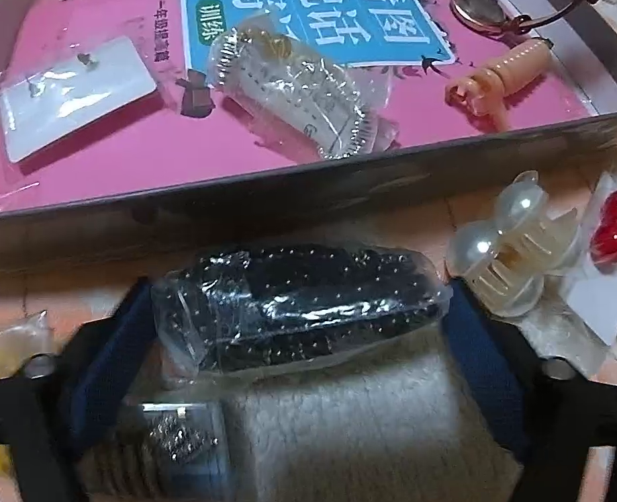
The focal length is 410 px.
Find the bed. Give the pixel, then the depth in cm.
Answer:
[365,435], 11.5 cm

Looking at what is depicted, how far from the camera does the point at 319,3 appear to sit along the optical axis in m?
0.171

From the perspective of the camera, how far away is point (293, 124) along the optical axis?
13.1 centimetres

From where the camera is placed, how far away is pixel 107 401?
7.8 centimetres

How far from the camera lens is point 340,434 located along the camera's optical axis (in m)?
0.114

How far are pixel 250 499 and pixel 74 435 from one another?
0.200 feet

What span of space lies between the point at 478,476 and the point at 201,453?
8.5 cm

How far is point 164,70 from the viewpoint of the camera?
149 millimetres

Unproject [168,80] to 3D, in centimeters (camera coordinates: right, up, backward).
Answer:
(-5.6, 6.6, -14.7)

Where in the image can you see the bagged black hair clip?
[298, 311]

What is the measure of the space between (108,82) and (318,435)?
14.2cm

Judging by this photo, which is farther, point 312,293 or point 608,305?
point 608,305

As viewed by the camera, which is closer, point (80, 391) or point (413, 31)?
point (80, 391)

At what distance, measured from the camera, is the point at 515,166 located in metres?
0.130

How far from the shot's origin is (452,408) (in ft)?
0.395

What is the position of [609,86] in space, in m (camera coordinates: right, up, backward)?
(0.155, 0.075, -0.156)

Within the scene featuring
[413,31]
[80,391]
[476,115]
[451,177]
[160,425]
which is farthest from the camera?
[413,31]

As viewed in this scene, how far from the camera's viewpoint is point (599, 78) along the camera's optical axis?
0.161 meters

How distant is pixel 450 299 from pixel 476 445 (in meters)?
0.055
